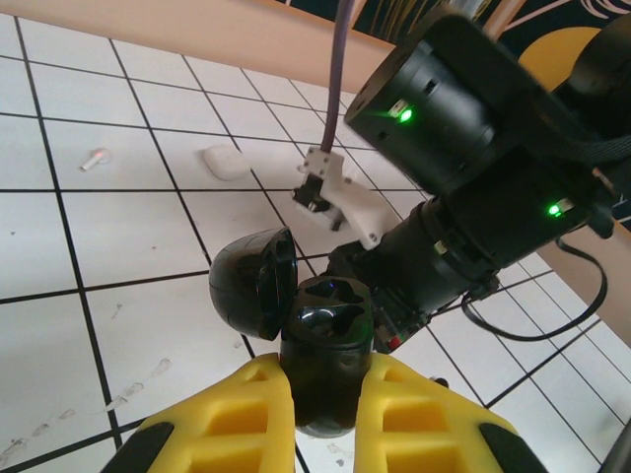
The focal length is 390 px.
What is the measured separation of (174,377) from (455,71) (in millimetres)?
240

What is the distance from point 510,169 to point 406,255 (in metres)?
0.071

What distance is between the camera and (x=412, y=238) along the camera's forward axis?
8.83 inches

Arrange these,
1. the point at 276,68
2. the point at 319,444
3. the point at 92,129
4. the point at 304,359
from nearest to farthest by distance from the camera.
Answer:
the point at 304,359
the point at 319,444
the point at 92,129
the point at 276,68

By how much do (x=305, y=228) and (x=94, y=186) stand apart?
0.206 meters

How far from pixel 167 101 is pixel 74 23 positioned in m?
0.167

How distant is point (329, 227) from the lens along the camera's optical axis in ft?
0.881

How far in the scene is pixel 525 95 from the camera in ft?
0.533

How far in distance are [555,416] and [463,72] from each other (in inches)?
15.69

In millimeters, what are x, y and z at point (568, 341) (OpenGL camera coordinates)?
(345, -139, -523)

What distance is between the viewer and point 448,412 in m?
0.065

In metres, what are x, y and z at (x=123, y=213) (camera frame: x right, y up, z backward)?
(-0.161, 0.022, -0.329)

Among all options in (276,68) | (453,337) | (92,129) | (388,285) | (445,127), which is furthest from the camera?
(276,68)

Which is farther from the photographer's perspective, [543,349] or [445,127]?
[543,349]

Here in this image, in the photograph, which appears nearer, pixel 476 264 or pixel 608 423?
pixel 476 264

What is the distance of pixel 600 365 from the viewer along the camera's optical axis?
518 millimetres

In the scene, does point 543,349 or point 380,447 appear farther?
point 543,349

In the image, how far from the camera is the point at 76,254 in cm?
28.3

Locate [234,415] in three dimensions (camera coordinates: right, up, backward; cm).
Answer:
(-1.4, -3.1, -6.9)

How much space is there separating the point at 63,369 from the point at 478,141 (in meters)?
0.259

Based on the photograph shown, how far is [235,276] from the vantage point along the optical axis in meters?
0.082

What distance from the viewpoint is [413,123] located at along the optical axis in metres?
0.169

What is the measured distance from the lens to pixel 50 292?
0.256m
